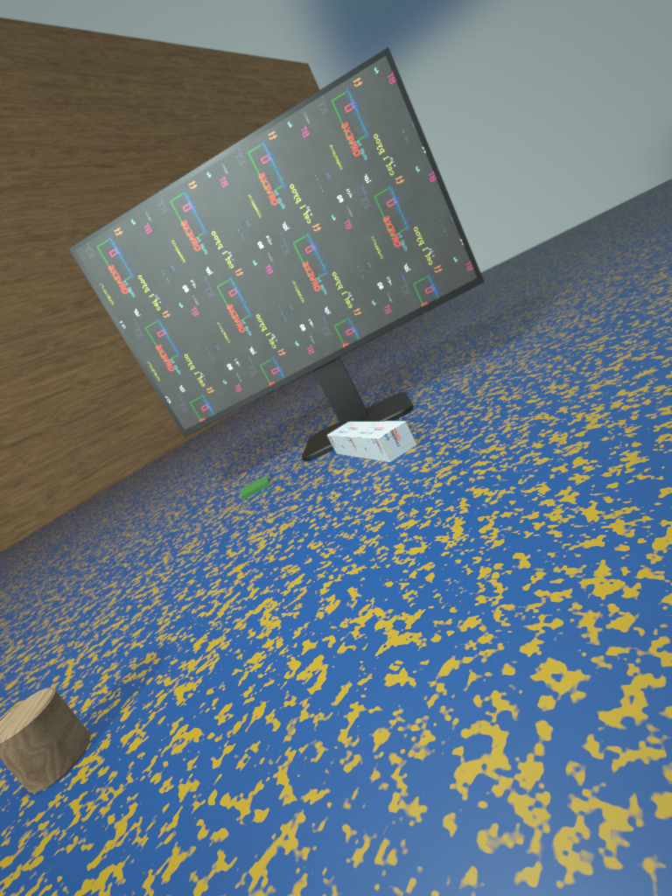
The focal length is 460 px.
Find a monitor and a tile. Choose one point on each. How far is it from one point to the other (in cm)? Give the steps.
Monitor: at (286, 255), depth: about 80.0 cm
Tile: at (255, 487), depth: about 79.9 cm
Offset in the image plane: about 40.4 cm
Depth offset = 80.0 - 79.9 = 0.1 cm
Distance = sqrt(offset in the image plane^2 + depth offset^2) = sqrt(40.4^2 + 0.1^2) = 40.4 cm
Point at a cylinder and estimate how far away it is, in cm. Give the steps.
Position in the image: (42, 739)
Opposite edges: (15, 708), (66, 772)
Size in pixels = sqrt((66 - 15)^2 + (772 - 708)^2) = 82 px
Real size: about 5.9 cm
Distance = focal length * real size / size in pixels = 460 * 5.9 / 82 = 33.1 cm
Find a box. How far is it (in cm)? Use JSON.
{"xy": [373, 440], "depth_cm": 60.6}
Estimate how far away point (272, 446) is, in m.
1.146
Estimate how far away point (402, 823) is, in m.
0.184
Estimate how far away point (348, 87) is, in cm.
72.8
